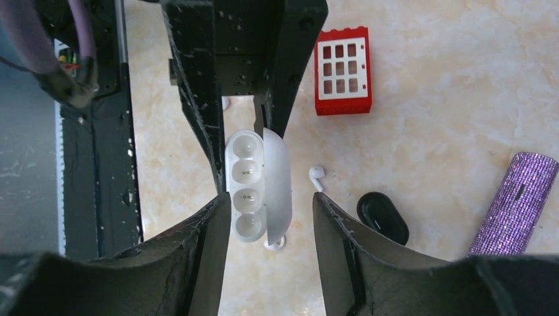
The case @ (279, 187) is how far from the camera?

155 millimetres

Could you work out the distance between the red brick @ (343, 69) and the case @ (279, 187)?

226 millimetres

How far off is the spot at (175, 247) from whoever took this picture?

78 millimetres

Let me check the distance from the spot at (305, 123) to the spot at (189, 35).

243 millimetres

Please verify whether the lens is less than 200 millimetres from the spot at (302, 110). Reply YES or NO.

NO

